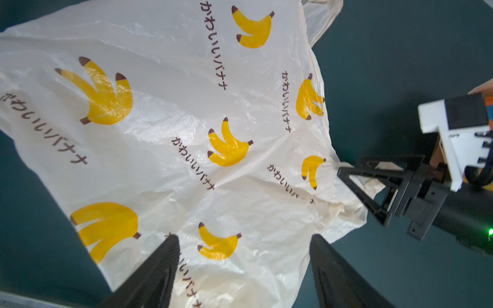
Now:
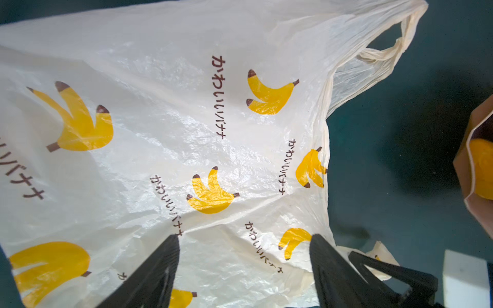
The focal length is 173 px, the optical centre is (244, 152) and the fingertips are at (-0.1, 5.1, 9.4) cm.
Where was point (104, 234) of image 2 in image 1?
[145, 197]
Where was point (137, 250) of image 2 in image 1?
[176, 211]
